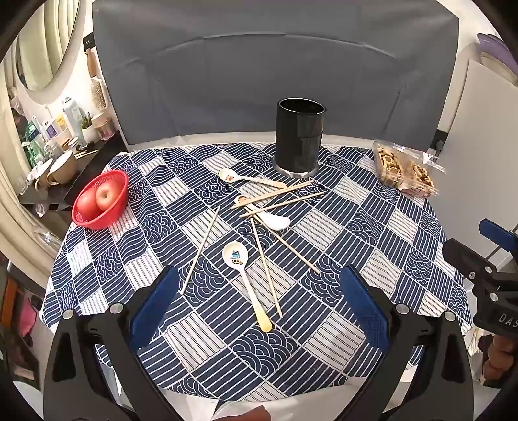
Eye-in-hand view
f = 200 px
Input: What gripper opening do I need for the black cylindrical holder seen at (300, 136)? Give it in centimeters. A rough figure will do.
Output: Around 10 centimeters
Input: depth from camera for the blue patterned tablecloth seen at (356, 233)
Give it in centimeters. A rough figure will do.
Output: Around 35 centimeters
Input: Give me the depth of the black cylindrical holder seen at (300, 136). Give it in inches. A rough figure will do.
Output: Around 15 inches
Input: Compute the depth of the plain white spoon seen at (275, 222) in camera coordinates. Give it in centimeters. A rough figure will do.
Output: Around 35 centimeters
